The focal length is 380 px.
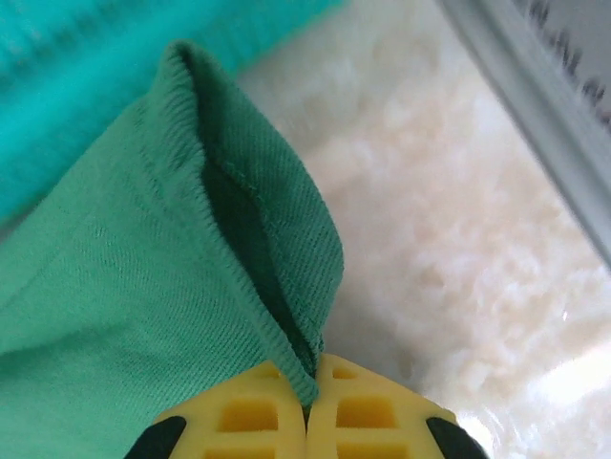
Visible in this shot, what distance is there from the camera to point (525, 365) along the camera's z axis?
0.196 metres

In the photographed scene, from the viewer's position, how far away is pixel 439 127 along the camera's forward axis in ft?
0.660

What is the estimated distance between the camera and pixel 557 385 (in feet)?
0.638

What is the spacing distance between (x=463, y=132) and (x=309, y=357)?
0.163 metres

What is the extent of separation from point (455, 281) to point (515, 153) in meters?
0.075

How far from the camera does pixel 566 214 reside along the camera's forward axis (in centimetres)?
19.6

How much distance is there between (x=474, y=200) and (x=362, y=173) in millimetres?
61

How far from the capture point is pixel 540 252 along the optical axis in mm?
196

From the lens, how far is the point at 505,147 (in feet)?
0.651

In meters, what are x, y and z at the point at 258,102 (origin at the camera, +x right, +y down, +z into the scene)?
(-0.026, -0.073, 0.208)

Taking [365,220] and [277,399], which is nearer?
[277,399]

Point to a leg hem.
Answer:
(250, 287)

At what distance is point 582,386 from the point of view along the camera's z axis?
19.4cm

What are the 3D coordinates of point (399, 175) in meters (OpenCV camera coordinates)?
(0.051, -0.031, 0.202)

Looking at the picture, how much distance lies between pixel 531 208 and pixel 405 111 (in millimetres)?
84

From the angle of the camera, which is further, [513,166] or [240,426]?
[513,166]

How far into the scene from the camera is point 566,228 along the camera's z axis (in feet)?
0.642
